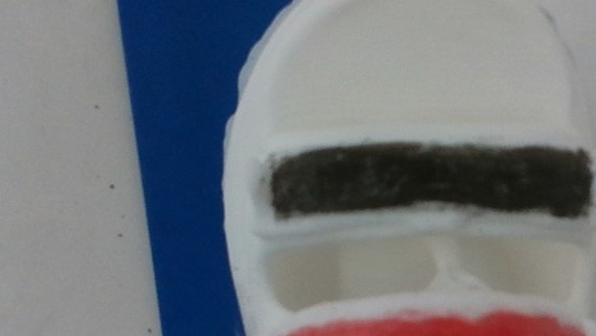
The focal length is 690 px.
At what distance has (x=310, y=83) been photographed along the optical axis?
96 mm

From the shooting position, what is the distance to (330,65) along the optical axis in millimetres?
96

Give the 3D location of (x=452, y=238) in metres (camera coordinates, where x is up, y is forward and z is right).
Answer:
(-0.009, 0.089, 0.020)

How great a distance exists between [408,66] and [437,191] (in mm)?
19

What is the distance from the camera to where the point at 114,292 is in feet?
0.629

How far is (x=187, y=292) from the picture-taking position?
0.191 meters

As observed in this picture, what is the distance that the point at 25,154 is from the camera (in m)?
0.185

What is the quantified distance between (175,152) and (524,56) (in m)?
0.110

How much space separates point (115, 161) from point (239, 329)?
5.6cm

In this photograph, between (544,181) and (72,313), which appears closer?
(544,181)

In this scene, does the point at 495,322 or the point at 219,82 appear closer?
the point at 495,322

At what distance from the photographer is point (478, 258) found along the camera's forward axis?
9.0cm

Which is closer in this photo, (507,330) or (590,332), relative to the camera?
(507,330)

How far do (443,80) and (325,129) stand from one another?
18 mm

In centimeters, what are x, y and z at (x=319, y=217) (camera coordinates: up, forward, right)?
(-0.6, 8.9, 0.3)

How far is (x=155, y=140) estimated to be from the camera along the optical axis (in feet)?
0.605

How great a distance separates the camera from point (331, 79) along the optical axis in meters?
0.096

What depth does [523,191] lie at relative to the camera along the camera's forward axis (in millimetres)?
89

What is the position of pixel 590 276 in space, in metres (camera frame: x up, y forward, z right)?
(-0.030, 0.186, 0.082)

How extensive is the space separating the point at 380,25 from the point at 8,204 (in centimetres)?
12.8
